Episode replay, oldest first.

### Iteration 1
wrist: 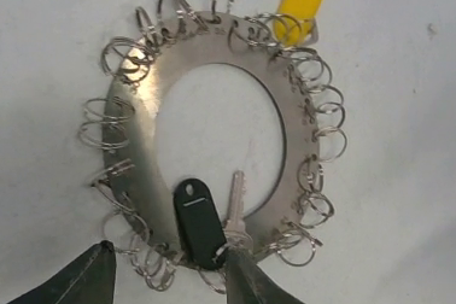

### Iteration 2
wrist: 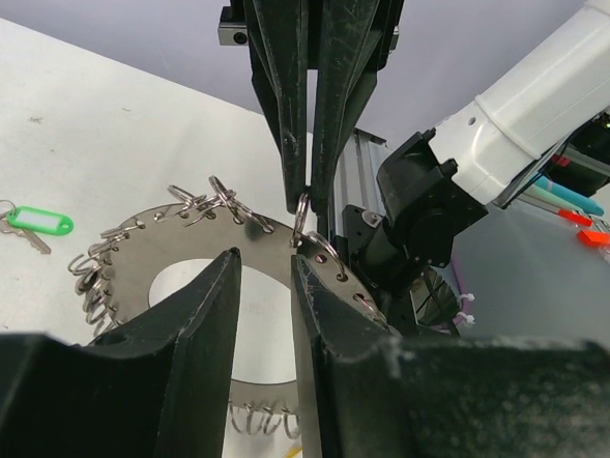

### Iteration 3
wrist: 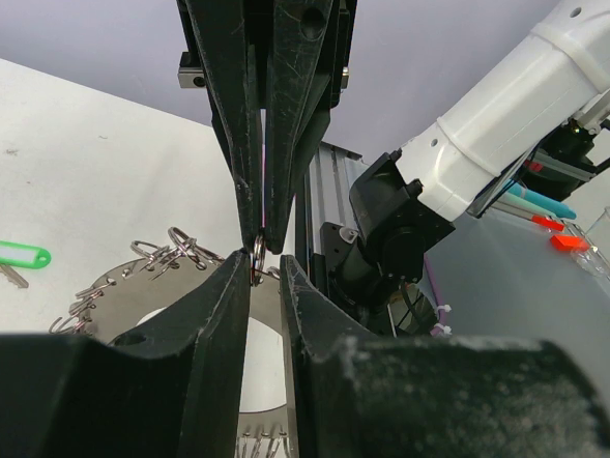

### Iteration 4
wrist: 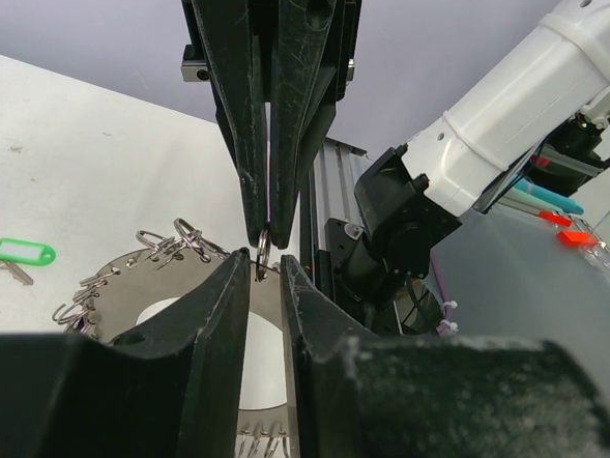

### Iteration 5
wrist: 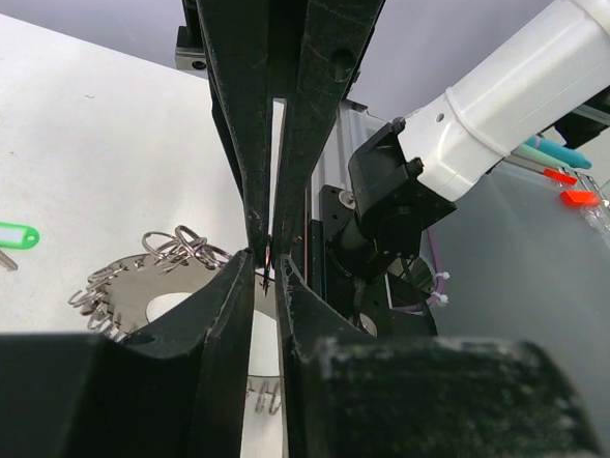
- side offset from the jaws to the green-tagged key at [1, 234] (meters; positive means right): -0.218
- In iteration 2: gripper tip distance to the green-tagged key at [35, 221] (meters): 0.259
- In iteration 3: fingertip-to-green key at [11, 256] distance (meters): 0.276
